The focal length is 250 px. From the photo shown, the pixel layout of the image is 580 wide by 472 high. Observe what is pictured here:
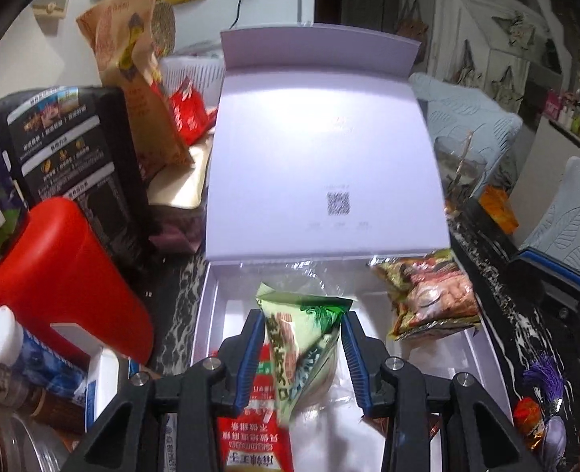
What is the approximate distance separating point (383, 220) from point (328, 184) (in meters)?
0.056

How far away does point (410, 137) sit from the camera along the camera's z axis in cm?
21.8

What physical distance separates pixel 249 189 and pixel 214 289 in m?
0.088

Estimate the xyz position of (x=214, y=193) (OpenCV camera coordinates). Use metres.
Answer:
(-0.065, -0.037, 0.204)

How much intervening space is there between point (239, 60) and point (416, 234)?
0.264 meters

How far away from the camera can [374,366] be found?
7.4 centimetres

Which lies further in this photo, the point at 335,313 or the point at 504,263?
the point at 504,263

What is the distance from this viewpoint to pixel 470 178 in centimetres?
27.0

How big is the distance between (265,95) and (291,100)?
2.7 centimetres

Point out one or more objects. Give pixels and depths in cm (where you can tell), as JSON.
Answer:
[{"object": "box lid", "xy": [322, 162], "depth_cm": 20.9}, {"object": "green snack packet", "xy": [298, 339], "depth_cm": 9.9}, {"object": "black food box", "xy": [81, 150]}, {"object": "nut snack bag", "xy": [430, 295], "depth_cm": 13.8}, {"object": "red bottle", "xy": [65, 279]}, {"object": "open white box", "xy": [478, 355], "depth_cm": 14.0}]

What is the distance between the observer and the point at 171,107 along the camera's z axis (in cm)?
21.5

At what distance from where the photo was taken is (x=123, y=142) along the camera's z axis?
0.591 feet

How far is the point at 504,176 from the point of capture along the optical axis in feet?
4.156

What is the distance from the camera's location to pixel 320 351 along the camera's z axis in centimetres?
10.0

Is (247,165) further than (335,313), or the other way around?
(247,165)

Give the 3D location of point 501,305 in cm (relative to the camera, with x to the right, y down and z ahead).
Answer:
(26.2, 8.0, 21.2)

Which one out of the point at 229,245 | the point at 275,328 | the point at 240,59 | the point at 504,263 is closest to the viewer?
the point at 275,328

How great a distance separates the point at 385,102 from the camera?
0.225 metres
